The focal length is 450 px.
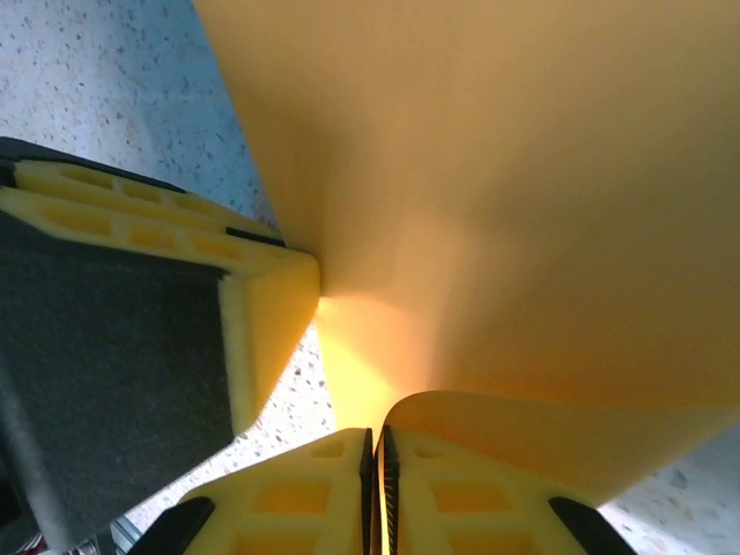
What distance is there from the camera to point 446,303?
3.71 inches

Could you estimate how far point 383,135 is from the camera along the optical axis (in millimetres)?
92

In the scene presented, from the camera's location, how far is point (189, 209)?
108 mm

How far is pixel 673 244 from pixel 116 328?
0.278 feet

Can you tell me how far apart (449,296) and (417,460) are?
0.111ft

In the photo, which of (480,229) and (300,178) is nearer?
(480,229)

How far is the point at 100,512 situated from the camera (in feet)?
0.256

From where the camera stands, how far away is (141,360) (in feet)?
0.232

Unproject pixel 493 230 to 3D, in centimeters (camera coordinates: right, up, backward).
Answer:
(2.3, 1.0, -8.4)

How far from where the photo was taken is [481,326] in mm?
91

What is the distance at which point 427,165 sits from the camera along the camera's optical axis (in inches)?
3.48

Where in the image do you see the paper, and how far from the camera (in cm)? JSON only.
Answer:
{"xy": [520, 197], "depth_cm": 7.9}

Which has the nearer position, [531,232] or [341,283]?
[531,232]

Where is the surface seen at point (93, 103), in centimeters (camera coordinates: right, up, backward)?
(-9.8, 6.3, -15.8)

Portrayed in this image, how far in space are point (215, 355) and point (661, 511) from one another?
0.280 feet

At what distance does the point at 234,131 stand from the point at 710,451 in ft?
0.404

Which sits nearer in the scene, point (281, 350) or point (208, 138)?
point (281, 350)

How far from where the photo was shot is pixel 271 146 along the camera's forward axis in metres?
0.112
